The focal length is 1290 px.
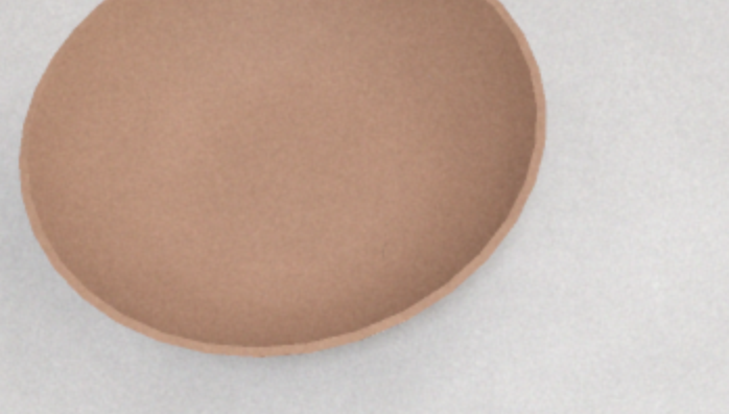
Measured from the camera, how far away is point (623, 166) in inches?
17.47

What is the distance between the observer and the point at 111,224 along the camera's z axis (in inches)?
16.90

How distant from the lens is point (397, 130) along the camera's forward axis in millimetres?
454

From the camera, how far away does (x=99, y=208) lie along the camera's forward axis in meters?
0.430

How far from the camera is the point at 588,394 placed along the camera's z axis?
0.401 meters

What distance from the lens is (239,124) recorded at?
18.22 inches

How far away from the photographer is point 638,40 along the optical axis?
0.472m

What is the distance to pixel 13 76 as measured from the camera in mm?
491

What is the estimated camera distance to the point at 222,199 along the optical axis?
17.54 inches
